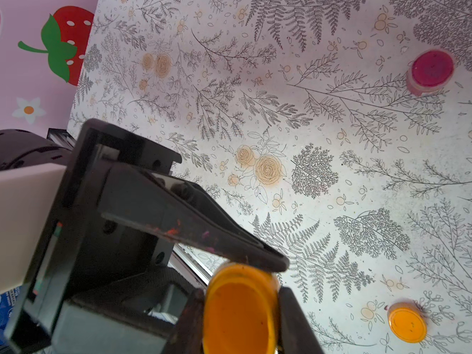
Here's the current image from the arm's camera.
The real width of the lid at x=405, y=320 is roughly 32 mm.
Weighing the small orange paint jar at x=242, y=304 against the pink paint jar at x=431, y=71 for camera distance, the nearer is the small orange paint jar.
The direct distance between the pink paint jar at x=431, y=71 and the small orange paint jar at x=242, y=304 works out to 251 mm.
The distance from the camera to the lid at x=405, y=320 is 247 mm.
